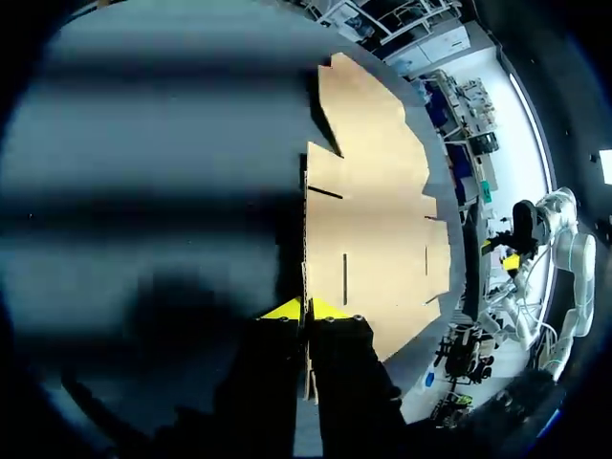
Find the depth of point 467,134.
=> Its depth is about 276.7 centimetres.
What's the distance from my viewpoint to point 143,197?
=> I'd say 8.4 centimetres.
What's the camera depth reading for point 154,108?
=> 8.7 centimetres.
